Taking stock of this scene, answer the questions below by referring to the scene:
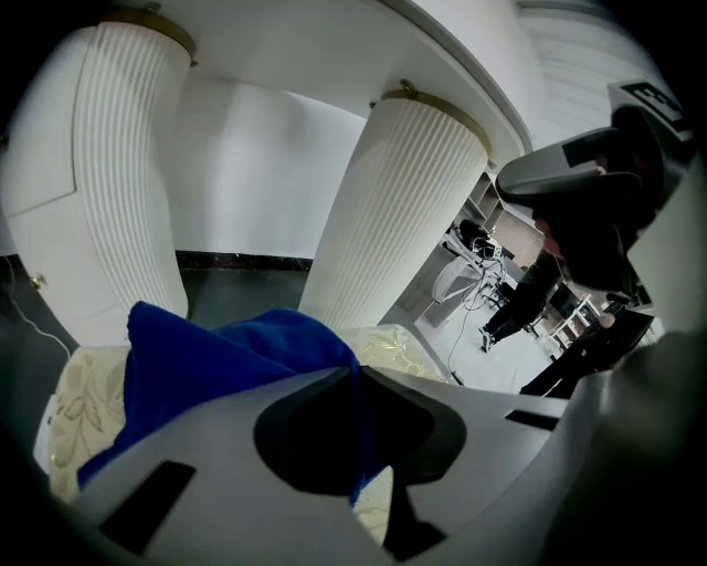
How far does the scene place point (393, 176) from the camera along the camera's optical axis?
25.2cm

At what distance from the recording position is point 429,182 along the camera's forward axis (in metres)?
0.248

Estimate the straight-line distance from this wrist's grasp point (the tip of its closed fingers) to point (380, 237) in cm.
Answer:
25.6

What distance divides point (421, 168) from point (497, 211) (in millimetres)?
1521

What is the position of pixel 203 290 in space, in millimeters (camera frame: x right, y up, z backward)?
(-589, -22, -532)

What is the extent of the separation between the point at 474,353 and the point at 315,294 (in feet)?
6.094

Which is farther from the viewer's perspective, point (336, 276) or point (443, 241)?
point (443, 241)

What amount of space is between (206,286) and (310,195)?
1.863ft

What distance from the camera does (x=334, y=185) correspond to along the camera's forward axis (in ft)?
2.056

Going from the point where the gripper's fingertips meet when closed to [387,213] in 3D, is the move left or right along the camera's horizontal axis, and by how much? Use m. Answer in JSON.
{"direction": "right", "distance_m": 0.055}

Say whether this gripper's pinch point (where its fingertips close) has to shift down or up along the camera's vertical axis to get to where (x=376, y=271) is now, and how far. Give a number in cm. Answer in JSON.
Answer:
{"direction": "up", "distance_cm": 8.3}

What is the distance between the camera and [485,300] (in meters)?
2.927

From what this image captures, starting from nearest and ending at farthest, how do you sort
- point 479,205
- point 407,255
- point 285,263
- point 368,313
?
point 407,255 < point 368,313 < point 285,263 < point 479,205

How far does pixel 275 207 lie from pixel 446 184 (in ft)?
1.952

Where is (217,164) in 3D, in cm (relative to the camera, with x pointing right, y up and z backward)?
(-44.8, 39.9, -38.7)

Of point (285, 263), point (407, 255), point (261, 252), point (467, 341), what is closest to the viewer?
point (407, 255)

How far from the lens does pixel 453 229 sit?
91.8 centimetres

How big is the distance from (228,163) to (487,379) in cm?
233.8

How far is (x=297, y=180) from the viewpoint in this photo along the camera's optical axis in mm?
556

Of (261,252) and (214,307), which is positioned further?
(261,252)

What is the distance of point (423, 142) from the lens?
210 mm

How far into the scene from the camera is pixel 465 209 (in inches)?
41.13

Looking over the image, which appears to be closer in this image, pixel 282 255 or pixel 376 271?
pixel 376 271

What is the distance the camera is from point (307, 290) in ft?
1.591

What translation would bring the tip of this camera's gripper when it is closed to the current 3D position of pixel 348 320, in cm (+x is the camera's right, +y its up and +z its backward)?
(-2.0, -4.5, -34.4)

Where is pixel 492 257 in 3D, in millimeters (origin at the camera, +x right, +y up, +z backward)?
(726, 144, -716)

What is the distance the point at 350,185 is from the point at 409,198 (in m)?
0.119
